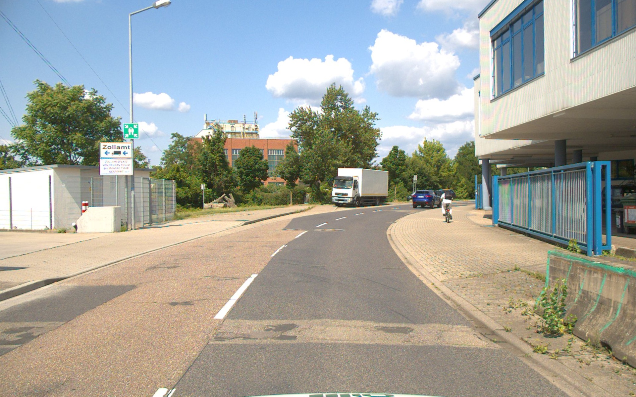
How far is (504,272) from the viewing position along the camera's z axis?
10517 mm

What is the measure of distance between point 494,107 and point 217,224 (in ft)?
48.4

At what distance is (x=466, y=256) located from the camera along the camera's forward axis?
1315 cm

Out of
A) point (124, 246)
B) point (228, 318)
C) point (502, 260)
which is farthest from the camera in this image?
point (124, 246)

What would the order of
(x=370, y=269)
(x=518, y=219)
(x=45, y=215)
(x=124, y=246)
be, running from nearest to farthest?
(x=370, y=269), (x=124, y=246), (x=518, y=219), (x=45, y=215)

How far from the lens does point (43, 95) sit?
42.0 meters

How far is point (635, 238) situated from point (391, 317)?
44.9ft

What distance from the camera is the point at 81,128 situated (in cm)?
4397

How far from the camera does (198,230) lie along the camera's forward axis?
22389mm

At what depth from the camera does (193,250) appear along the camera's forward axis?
1486 cm

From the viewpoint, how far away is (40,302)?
8043 mm

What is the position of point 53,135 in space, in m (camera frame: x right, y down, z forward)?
(-24.54, -5.16, 48.63)

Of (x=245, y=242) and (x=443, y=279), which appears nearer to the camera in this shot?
(x=443, y=279)

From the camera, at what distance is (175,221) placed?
27.0m

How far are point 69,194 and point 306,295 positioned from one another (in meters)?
18.7

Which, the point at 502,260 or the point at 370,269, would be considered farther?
the point at 502,260

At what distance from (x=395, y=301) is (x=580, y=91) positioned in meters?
14.0

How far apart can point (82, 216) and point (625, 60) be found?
22013 mm

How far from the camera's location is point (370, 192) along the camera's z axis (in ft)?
175

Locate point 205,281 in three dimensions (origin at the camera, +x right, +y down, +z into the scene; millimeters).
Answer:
(-2123, 1486, 9662)

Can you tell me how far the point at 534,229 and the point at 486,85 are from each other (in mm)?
12497

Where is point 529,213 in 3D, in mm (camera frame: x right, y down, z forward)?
(6795, 571, 17593)

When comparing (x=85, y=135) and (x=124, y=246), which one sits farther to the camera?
(x=85, y=135)
